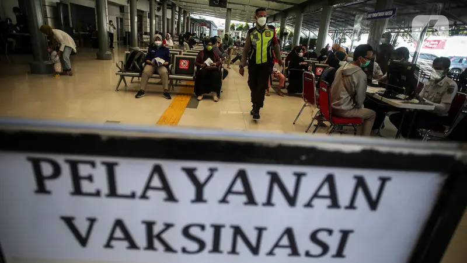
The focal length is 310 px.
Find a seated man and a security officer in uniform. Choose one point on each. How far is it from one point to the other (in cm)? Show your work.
Seated man: at (353, 90), depth: about 388.1 cm
Security officer in uniform: at (259, 59), depth: about 472.2 cm
Difference in the image plane: about 125.4 cm
Depth difference = 472.2 - 388.1 = 84.1 cm
Straight-line distance = sqrt(difference in the image plane^2 + depth difference^2) = sqrt(125.4^2 + 84.1^2) = 151.0 cm
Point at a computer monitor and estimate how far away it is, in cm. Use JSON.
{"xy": [401, 78], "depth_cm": 413.8}
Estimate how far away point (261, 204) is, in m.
1.328
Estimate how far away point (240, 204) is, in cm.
133.0
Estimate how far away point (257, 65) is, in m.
4.817
